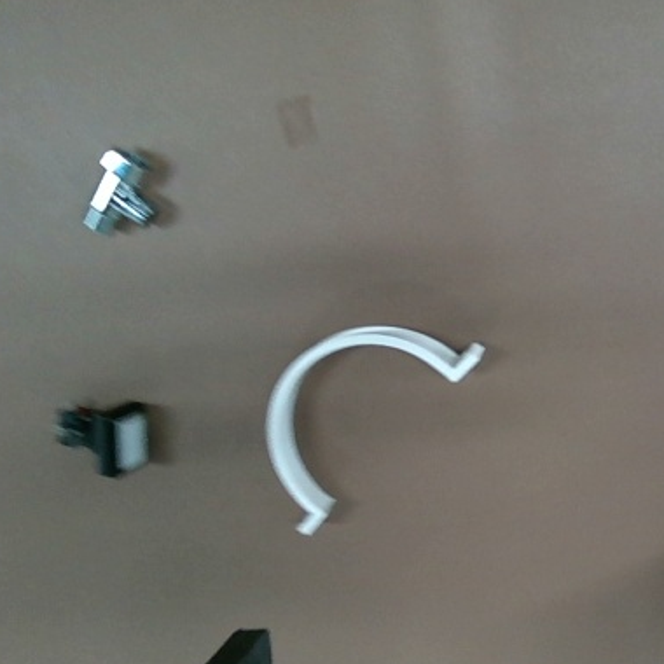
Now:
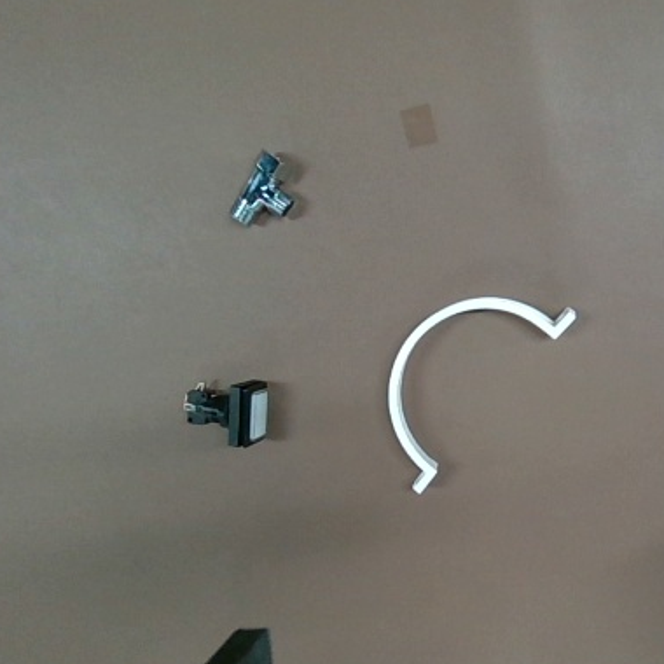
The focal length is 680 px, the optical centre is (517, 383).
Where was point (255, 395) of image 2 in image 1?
[123, 425]
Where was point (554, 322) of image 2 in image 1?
[459, 358]
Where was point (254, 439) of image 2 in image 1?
[124, 470]
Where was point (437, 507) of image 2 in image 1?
[332, 546]
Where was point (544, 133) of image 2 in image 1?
[449, 134]
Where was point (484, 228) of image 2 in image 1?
[379, 246]
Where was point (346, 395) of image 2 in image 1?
[229, 425]
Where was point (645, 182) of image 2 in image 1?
[573, 198]
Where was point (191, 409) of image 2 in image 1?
[60, 432]
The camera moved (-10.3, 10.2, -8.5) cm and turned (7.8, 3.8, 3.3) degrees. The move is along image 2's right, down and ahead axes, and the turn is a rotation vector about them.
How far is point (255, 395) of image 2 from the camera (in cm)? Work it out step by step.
In image 1: (123, 425)
Lens distortion: small
Without the rotation = (123, 425) rotated by (-7.8, -3.8, -3.3) degrees = (57, 549)
Shift in x = 57 - 255 = -198 px
Pixels from centre = 57 - 517 = -460 px
Depth = (focal length * move right - pixels from centre * move ahead) / shift = (680 * (-10.3) - (-460) * (-8.5)) / (-198) = (-7004 - 3910) / (-198) = -10914 / (-198) = 55.1 cm
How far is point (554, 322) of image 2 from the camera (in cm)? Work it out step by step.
In image 1: (459, 358)
Lens distortion: small
Without the rotation = (459, 358) rotated by (-7.8, -3.8, -3.3) degrees = (414, 456)
Shift in x = 414 - 554 = -140 px
Pixels from centre = 414 - 517 = -103 px
Depth = (focal length * move right - pixels from centre * move ahead) / shift = (680 * (-10.3) - (-103) * (-8.5)) / (-140) = (-7004 - 875.5) / (-140) = -7879.5 / (-140) = 56.3 cm
